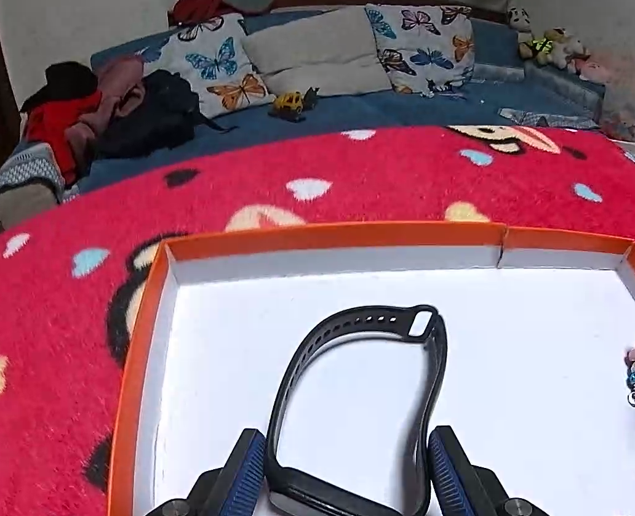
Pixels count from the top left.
Depth of pixel (101, 216) minus depth of pixel (327, 273)?
Answer: 7.2 cm
If I'm looking through this camera, how far away is pixel (488, 345)?
Answer: 16.8 cm
Between pixel (469, 326) and pixel (362, 170), which is nearer the lens?
Answer: Pixel (469, 326)
closer to camera: pixel (564, 72) or pixel (548, 202)?
Answer: Pixel (548, 202)
